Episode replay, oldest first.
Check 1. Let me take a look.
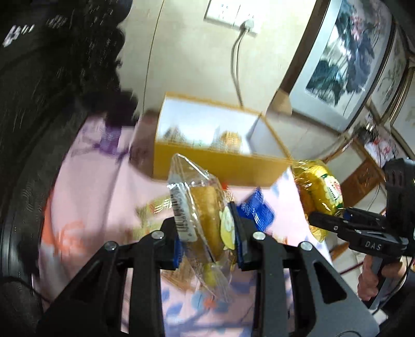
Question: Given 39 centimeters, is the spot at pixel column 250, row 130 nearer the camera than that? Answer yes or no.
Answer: No.

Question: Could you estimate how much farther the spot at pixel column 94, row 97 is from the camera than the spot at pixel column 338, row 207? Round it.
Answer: Depth difference is 21 centimeters.

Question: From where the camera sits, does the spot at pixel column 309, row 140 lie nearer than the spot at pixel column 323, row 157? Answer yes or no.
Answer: Yes.

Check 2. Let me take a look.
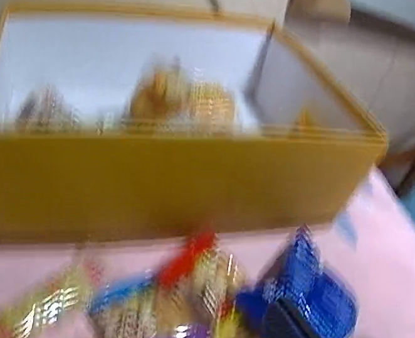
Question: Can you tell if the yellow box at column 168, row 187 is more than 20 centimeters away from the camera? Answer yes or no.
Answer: Yes.

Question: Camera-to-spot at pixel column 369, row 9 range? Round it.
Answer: Estimated at 58 centimeters.

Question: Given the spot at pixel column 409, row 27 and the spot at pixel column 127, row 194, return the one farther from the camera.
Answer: The spot at pixel column 409, row 27 is farther.

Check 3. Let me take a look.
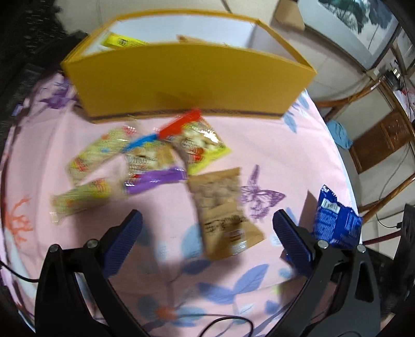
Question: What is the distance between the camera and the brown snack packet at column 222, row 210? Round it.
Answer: Roughly 15 centimeters from the viewpoint.

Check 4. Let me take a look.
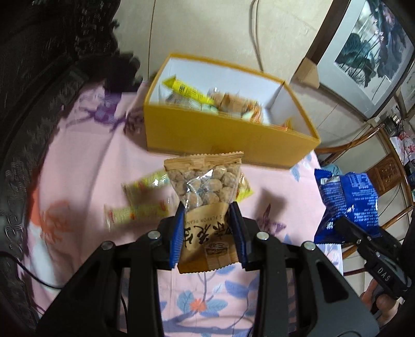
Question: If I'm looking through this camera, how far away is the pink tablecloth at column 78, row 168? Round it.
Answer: Approximately 24 centimeters.

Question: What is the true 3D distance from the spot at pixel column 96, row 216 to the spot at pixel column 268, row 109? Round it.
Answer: Close to 52 centimeters.

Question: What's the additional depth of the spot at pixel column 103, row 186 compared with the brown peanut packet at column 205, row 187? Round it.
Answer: 11 centimeters, approximately.

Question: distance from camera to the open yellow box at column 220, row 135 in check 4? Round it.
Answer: It's 25 centimeters away.

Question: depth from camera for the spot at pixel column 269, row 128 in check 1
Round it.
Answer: Maybe 45 centimeters.

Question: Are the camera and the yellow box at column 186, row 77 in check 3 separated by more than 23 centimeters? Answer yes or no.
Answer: No.

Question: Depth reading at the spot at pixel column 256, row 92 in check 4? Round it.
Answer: That's 41 centimeters.

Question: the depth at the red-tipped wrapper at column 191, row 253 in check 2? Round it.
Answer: The red-tipped wrapper at column 191, row 253 in check 2 sits about 29 centimeters away.

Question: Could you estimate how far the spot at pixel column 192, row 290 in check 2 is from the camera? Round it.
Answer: Roughly 27 centimeters.

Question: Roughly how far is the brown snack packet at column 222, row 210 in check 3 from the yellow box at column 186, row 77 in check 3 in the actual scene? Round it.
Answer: About 15 centimeters.

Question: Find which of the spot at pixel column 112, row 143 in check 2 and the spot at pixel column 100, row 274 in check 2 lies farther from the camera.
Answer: The more distant is the spot at pixel column 100, row 274 in check 2.

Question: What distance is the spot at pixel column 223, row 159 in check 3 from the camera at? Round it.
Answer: It's 21 centimeters away.

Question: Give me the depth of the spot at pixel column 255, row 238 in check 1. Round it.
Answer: The depth is 8 centimeters.

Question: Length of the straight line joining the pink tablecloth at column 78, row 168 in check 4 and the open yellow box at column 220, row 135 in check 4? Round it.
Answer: I get 28 centimeters.

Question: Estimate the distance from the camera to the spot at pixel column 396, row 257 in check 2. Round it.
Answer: Its depth is about 39 centimeters.

